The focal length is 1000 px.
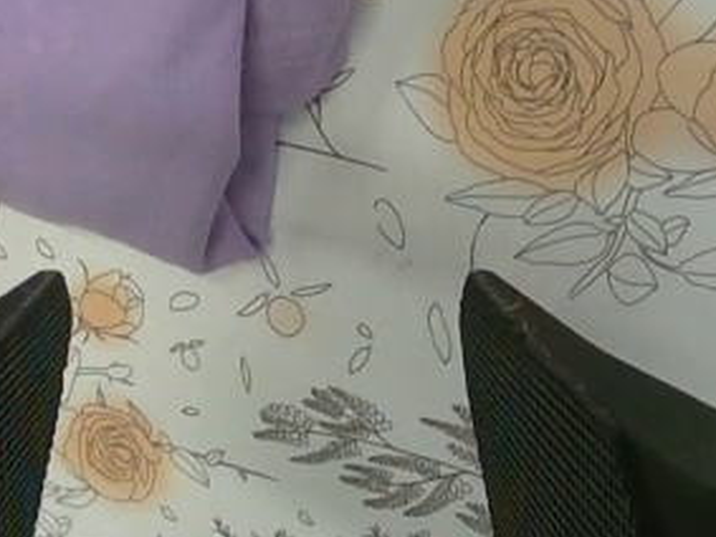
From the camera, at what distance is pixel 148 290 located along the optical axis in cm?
23.1

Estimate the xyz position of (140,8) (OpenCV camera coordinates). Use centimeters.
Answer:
(-3.9, -4.7, 17.4)

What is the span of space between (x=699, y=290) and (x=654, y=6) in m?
0.05

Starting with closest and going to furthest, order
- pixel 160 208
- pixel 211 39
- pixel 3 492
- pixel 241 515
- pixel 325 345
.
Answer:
pixel 3 492 < pixel 211 39 < pixel 160 208 < pixel 325 345 < pixel 241 515

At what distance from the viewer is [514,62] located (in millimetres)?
186

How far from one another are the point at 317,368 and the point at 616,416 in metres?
0.13

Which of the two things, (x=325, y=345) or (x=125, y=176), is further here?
(x=325, y=345)

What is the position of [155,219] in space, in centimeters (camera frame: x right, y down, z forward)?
(-4.1, -1.0, 19.8)

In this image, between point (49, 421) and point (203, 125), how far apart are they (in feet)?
0.22

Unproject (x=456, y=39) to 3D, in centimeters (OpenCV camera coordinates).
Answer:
(1.9, -4.4, 18.9)

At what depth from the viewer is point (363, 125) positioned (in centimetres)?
20.0

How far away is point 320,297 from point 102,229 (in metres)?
0.05

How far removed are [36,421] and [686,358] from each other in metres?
0.12

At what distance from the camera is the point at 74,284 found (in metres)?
0.24

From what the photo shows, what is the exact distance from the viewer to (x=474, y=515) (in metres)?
0.22

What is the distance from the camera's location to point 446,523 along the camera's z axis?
22.1 centimetres

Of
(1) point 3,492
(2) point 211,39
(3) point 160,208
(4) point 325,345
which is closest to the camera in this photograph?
(1) point 3,492

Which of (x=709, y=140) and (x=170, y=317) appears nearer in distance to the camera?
(x=709, y=140)

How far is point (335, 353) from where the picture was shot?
219mm

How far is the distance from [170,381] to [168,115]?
7.9cm

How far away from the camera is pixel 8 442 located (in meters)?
0.12

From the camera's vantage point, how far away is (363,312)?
213 mm

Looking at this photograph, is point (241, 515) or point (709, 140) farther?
point (241, 515)
